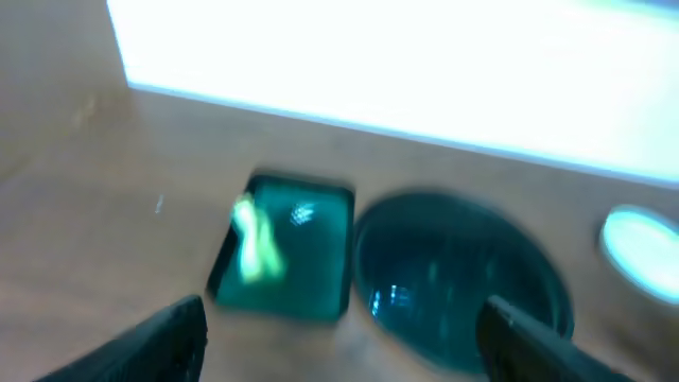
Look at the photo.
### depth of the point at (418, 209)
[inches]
Roughly 25.7 inches

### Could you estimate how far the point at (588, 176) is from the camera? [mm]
Roughly 849 millimeters

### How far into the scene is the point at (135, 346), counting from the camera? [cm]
Roughly 6.5 centimeters

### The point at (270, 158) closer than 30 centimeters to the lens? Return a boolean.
False

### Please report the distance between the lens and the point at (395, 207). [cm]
Roughly 64.7 centimeters

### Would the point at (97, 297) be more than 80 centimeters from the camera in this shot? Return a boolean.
False

